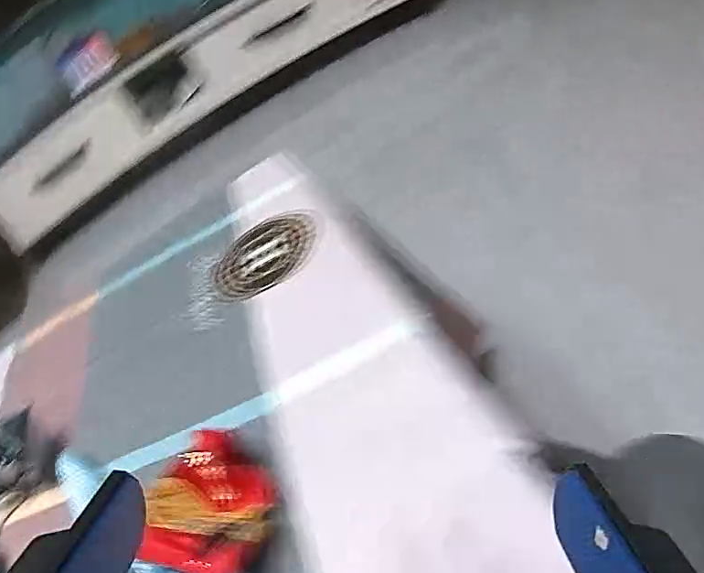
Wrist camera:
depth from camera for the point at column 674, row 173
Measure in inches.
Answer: 34.0 inches
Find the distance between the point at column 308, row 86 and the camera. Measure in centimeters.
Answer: 177.0 centimeters
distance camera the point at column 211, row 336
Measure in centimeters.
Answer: 37.3 centimeters
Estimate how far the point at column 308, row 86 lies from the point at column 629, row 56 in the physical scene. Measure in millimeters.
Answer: 1010 millimeters
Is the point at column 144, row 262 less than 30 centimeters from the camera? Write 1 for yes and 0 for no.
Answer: 0
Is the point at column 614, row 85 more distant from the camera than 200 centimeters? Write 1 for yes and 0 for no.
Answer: 0
